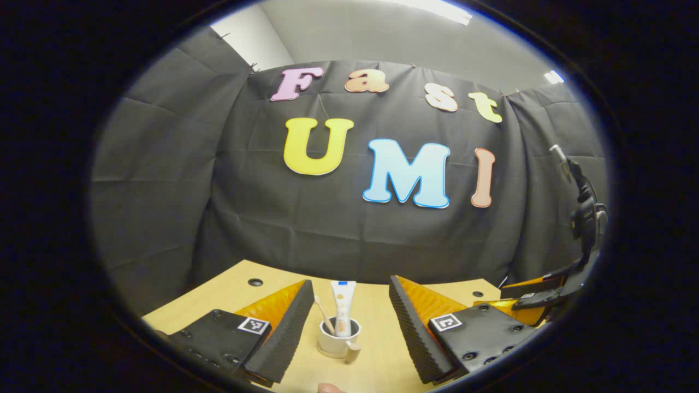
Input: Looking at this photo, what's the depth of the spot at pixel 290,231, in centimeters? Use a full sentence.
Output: The spot at pixel 290,231 is at a depth of 83.8 centimeters.
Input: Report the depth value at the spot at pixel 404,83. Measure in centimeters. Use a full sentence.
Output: The camera is separated from the spot at pixel 404,83 by 80.9 centimeters.
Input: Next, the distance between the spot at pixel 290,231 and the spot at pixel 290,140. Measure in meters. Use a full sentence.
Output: The estimated distance from the spot at pixel 290,140 to the spot at pixel 290,231 is 0.544 meters.
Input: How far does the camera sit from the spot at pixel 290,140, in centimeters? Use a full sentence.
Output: From where the picture was taken, the spot at pixel 290,140 is about 84.0 centimeters away.
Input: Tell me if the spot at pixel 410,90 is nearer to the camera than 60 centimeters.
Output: No.
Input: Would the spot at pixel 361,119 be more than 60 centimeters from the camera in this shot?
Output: Yes.
